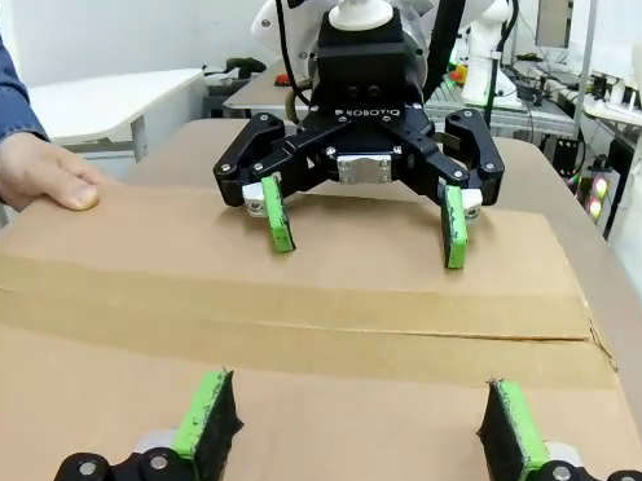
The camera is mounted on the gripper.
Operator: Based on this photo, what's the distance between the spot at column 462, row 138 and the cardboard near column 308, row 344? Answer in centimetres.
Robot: about 16.0 cm
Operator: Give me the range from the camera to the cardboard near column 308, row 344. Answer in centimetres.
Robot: about 17.1 cm
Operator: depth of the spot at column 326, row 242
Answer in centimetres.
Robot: about 24.5 cm
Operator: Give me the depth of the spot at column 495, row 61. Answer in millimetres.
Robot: about 1434 mm
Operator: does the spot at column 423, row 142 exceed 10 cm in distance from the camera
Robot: yes
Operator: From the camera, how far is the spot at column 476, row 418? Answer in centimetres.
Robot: about 13.8 cm
